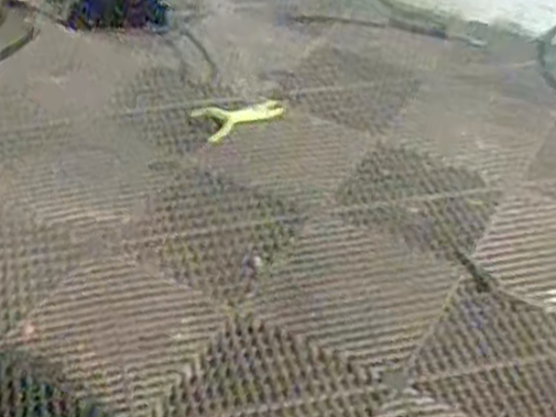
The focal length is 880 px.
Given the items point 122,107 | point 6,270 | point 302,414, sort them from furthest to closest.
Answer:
point 122,107, point 6,270, point 302,414

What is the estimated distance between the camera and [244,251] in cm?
104.1

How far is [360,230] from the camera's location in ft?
3.549

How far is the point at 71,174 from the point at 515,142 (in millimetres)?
582

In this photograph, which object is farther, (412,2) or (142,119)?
(412,2)

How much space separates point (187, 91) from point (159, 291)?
1.180ft

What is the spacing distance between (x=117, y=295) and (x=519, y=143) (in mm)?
569

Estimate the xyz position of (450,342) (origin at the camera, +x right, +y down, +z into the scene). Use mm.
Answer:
(187, 146, 961)

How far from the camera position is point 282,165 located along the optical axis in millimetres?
1169

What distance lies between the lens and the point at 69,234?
103.5 cm

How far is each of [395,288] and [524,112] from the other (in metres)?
0.358

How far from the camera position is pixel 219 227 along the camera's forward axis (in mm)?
1058

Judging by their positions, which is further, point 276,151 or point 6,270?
point 276,151

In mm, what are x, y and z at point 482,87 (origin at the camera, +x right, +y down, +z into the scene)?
(294, -174, 1290)

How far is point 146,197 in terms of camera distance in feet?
3.568

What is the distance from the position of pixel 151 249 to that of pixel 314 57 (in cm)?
49.3

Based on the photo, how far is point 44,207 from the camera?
1058mm

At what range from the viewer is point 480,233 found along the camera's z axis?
1086 mm

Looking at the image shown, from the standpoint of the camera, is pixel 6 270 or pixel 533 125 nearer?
pixel 6 270

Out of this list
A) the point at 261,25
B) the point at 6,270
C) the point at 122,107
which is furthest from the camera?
the point at 261,25

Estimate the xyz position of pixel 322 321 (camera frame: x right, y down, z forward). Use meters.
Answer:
(0.048, 0.125, 0.968)

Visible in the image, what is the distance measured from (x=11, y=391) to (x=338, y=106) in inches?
23.83

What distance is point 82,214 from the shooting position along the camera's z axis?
1055mm
